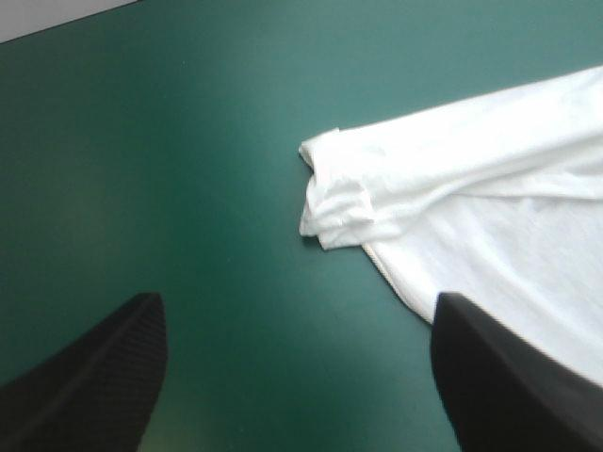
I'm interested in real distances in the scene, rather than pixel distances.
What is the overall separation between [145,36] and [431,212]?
326mm

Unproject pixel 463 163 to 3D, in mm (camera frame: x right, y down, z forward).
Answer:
(134, -32, 380)

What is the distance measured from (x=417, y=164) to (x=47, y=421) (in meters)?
0.348

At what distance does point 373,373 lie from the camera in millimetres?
346

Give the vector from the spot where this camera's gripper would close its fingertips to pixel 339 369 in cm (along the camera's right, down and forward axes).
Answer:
(3.0, 9.3, 22.9)

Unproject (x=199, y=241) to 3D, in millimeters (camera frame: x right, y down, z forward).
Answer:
(-83, 33, 392)

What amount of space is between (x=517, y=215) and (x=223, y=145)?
0.826ft

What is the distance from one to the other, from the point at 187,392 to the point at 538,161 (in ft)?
1.072

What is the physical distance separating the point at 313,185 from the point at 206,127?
120 millimetres

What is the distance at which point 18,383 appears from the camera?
77 mm

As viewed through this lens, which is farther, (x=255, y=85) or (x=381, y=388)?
(x=255, y=85)

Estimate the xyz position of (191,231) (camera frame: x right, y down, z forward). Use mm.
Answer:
(-90, 24, 396)

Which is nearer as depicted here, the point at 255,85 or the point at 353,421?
the point at 353,421

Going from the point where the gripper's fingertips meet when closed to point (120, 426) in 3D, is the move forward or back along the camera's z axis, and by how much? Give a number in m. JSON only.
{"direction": "back", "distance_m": 0.027}

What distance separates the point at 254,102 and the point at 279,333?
208 millimetres

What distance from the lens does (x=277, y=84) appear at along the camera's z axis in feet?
1.424

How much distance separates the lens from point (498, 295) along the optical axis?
0.350 m

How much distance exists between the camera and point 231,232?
392 millimetres

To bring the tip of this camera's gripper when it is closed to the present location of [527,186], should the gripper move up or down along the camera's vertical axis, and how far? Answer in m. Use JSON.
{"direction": "up", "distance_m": 0.044}

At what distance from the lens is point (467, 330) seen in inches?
3.84

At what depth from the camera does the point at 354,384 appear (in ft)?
1.131

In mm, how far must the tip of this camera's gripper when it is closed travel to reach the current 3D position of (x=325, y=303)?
251

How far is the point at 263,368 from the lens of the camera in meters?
0.356

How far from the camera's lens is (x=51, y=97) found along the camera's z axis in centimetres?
45.8
